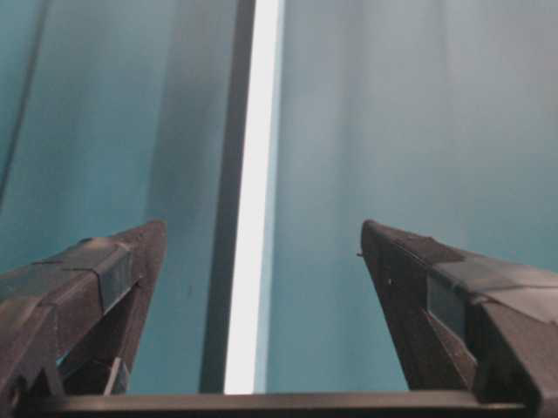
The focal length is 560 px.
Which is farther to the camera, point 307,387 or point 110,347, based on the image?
point 307,387

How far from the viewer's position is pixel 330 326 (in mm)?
377

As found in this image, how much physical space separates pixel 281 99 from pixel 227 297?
0.555 feet

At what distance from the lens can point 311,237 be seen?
15.82 inches

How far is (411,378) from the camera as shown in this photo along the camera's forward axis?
0.135 meters

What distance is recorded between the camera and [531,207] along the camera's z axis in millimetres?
426

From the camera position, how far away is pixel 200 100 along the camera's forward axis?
0.439 metres

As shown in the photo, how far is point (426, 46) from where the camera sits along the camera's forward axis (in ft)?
1.589

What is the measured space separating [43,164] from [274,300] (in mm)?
194

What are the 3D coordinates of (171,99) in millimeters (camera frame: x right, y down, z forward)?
(-77, -83, 436)

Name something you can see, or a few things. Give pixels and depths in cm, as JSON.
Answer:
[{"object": "board", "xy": [253, 217], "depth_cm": 40.1}]

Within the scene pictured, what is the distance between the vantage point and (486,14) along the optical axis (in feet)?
1.669

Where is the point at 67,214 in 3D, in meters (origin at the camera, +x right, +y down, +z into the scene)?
(-0.141, 0.006, 0.388)

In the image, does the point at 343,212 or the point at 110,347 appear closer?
the point at 110,347

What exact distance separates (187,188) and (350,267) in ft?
0.432

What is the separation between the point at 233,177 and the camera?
1.358ft

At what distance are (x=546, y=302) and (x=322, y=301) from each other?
29.8 centimetres

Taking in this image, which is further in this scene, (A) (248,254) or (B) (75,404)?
(A) (248,254)
